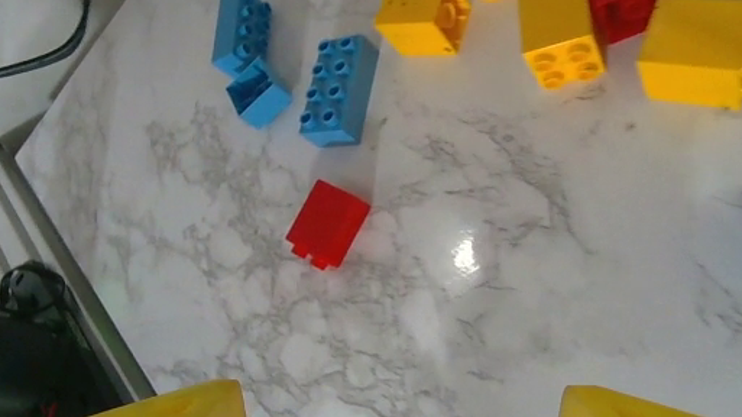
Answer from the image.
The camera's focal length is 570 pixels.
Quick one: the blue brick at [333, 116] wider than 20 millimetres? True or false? true
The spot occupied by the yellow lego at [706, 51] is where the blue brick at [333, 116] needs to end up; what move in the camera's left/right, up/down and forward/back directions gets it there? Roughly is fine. 155 millimetres to the right; 12 millimetres up; 98 millimetres back
